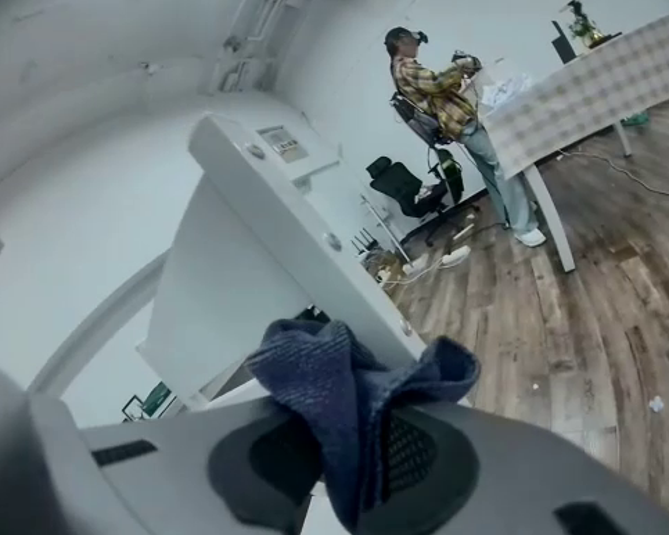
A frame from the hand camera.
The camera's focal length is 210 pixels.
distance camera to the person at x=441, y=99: 0.93 metres
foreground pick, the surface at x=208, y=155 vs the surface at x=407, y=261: the surface at x=208, y=155
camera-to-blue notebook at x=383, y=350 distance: can't see any blue notebook
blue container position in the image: no blue container visible
